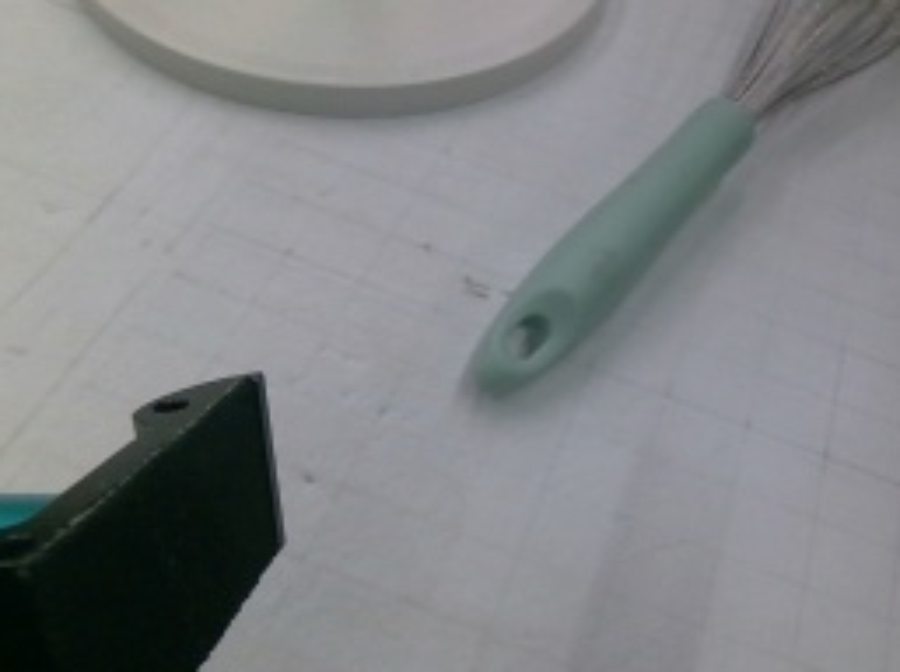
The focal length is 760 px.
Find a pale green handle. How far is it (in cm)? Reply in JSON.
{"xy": [576, 285], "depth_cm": 20.5}
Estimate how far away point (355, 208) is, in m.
0.235
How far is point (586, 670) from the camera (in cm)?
17.6
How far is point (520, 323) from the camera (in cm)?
20.6
